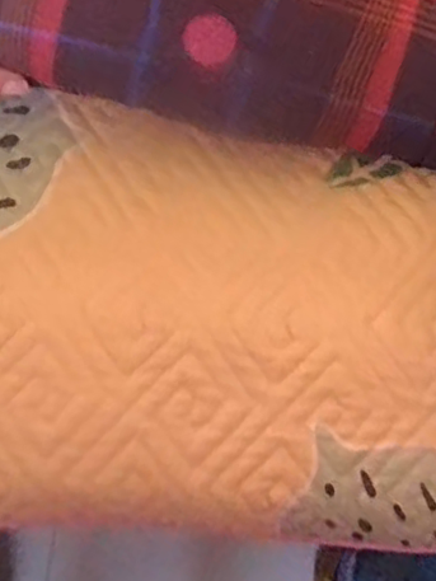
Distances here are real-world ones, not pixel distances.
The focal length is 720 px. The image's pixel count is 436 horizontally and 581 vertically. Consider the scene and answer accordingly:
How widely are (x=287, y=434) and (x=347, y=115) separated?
14.2 cm

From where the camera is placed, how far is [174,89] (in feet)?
1.003

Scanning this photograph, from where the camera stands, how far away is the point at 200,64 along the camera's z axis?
0.962 feet

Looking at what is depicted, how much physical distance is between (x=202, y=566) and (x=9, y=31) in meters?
0.792

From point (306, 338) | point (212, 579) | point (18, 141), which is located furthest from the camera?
point (212, 579)

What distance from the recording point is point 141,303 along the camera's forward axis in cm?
32.9

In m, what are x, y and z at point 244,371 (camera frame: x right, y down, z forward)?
(0.012, 0.035, 0.328)

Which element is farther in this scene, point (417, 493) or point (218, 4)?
point (417, 493)

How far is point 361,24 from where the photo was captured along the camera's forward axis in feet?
0.930

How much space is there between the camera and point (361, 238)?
342 mm

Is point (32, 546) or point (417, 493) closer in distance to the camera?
point (417, 493)

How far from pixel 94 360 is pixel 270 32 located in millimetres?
160

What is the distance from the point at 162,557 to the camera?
0.962 metres

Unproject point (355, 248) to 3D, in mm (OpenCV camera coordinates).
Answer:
(65, -20, 340)

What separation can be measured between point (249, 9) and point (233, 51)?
19 mm

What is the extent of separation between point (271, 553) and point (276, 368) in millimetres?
705

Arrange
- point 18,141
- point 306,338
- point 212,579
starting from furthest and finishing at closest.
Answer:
point 212,579 → point 18,141 → point 306,338

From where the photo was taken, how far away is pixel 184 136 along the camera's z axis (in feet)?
1.190

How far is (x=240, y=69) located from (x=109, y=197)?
95 mm

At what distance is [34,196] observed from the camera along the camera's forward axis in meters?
0.348

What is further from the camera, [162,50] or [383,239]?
[383,239]

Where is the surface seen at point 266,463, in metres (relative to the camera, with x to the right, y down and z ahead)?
(0.022, 0.074, 0.331)

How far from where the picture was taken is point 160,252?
0.338 meters
